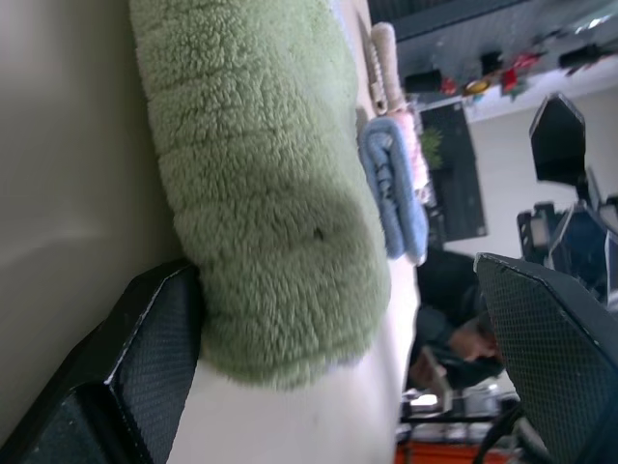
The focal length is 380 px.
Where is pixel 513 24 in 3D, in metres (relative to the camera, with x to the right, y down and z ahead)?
(0.557, -0.582, 1.022)

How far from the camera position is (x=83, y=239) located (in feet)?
0.225

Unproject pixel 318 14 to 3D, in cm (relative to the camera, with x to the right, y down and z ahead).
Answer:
(0.3, -7.9, 13.2)

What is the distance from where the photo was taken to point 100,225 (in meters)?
0.072

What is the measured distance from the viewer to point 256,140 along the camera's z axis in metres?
0.079

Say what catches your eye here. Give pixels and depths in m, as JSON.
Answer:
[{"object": "towel", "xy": [266, 193], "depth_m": 0.080}]

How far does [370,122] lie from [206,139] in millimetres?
315

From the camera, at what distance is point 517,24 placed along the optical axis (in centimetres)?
102.9

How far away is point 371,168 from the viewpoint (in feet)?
1.226

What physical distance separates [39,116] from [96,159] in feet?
0.038

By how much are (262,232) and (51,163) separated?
0.131 feet

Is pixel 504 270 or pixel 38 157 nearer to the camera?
pixel 38 157

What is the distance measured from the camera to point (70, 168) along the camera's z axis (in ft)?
0.226

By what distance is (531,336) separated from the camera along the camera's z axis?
75 millimetres

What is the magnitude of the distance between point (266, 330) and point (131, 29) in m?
0.076

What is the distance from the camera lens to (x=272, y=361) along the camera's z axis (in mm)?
78
